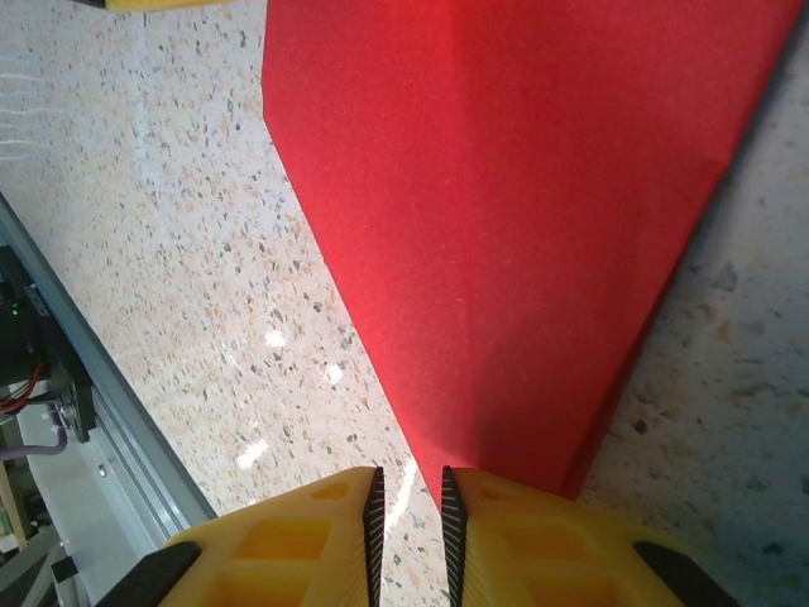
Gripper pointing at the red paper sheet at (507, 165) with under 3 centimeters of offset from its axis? No
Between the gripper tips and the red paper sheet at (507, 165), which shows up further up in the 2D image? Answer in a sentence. The red paper sheet at (507, 165) is further up in the 2D image.
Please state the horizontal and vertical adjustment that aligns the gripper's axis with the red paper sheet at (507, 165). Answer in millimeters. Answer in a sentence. Move the gripper 14 millimeters to the right and 58 millimeters up.
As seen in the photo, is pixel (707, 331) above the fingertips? Yes.
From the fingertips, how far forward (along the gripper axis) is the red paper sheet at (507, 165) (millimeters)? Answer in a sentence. In the pointing direction, the distance still to close between the jaws and the red paper sheet at (507, 165) is 11 millimeters.
